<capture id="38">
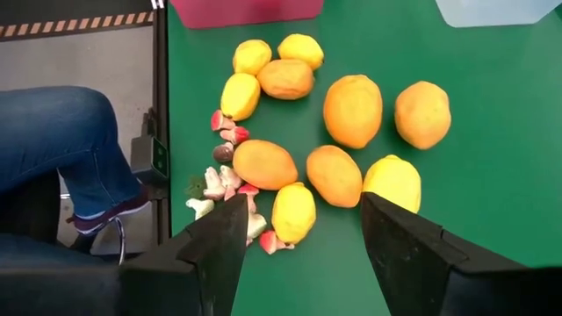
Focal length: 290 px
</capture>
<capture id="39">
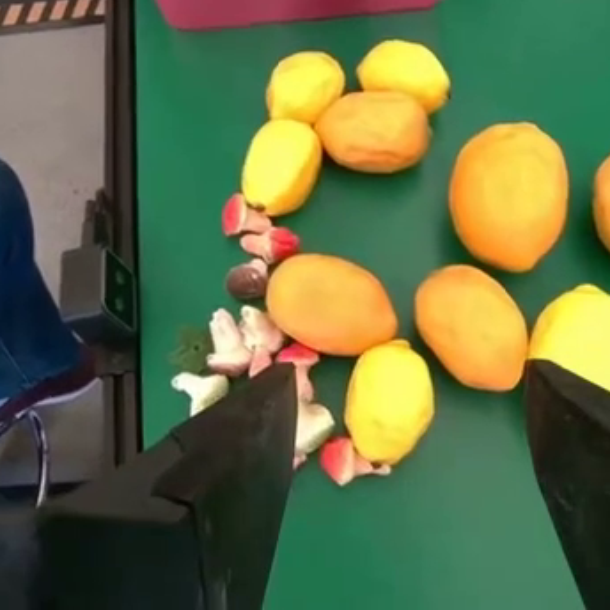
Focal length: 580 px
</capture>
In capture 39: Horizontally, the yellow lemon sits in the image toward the right.
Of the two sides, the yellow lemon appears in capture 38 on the right.
